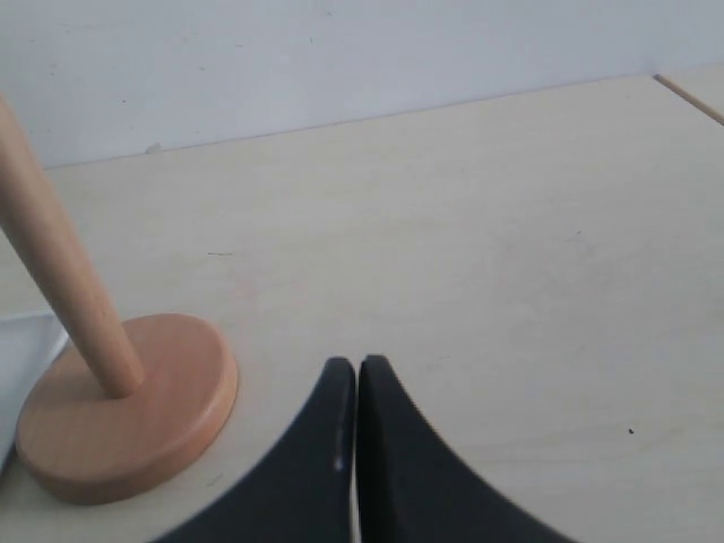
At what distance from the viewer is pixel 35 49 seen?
61.0cm

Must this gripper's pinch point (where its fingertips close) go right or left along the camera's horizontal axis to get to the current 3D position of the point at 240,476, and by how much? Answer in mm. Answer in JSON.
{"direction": "left", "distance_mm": 63}

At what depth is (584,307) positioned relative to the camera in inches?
14.22

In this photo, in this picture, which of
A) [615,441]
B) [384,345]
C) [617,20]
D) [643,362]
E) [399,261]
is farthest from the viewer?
[617,20]

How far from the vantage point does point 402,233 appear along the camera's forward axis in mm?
461

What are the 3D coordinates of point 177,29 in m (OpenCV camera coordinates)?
(-0.198, -0.236, 0.606)

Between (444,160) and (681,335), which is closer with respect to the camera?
(681,335)

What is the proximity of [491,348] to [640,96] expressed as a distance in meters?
0.415

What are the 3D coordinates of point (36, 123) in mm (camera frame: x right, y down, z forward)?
(-379, -146, 660)

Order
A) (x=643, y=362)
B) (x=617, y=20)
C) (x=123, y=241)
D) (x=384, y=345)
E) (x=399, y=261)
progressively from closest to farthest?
1. (x=643, y=362)
2. (x=384, y=345)
3. (x=399, y=261)
4. (x=123, y=241)
5. (x=617, y=20)

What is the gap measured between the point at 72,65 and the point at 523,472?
2.011 ft

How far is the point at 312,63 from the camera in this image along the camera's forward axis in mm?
636

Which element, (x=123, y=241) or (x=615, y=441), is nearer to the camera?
(x=615, y=441)

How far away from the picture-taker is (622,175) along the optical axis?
1.588ft

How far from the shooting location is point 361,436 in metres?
0.096

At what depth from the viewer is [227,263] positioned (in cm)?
46.4

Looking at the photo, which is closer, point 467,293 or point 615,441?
point 615,441

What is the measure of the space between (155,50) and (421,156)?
0.316 metres

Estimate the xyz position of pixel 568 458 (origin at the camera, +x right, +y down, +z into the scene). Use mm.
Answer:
(103, 104, 278)

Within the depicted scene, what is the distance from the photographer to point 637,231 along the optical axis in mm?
418

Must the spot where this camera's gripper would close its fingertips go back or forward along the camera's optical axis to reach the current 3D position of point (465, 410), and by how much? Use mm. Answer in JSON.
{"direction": "forward", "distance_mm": 189}

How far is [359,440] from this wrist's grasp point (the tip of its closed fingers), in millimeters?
23

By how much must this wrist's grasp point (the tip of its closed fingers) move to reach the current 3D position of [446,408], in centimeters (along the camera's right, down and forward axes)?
(4.8, 5.8, 19.2)

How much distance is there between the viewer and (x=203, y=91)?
2.122 feet

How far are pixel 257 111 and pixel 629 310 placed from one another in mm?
473

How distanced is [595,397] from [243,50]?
50.8 cm

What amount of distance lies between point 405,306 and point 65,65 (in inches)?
19.34
